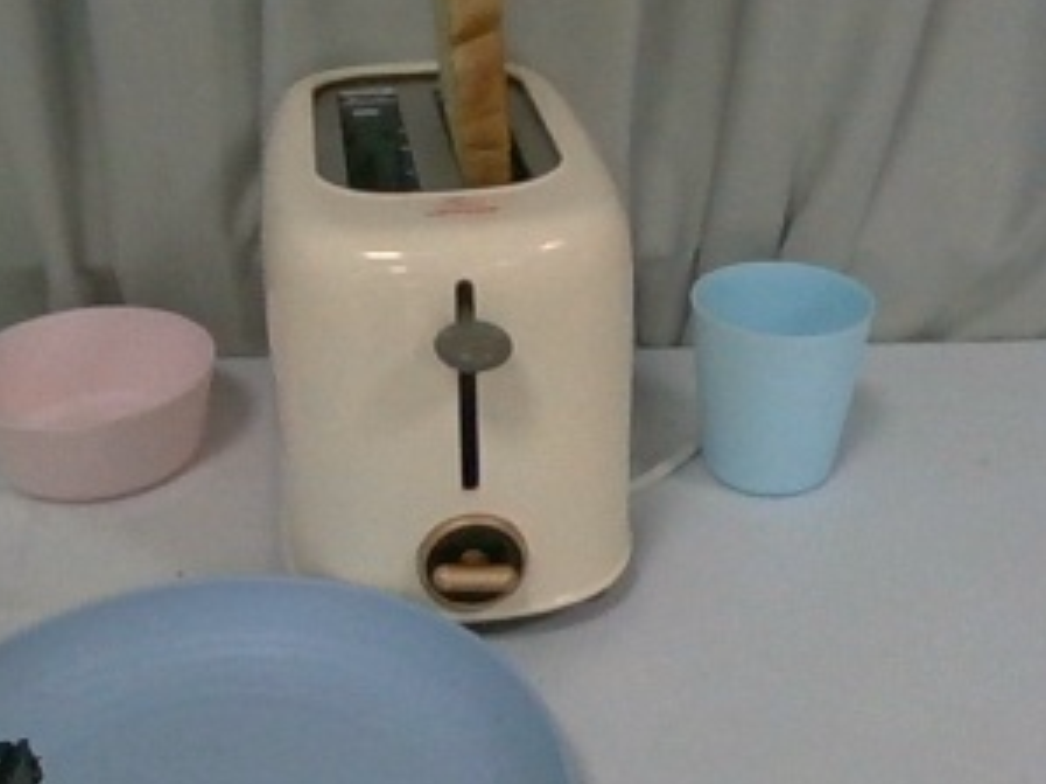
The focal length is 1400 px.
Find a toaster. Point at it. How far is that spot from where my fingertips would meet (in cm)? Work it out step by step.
Where the fingertips would meet: at (544, 750), depth ≈ 10.0 cm
Toaster: at (453, 323), depth ≈ 45.5 cm
Forward = object depth - fingertip depth = 45.5 - 10.0 = 35.5 cm
Right of the fingertips ≈ -0.2 cm
Down from the fingertips ≈ -5.9 cm
Straight-line distance = sqrt(forward^2 + right^2 + down^2) = sqrt(35.5^2 + (-0.2)^2 + (-5.9)^2) = 36.0 cm
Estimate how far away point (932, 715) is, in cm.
48.2
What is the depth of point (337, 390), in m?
0.472
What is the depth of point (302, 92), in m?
0.584
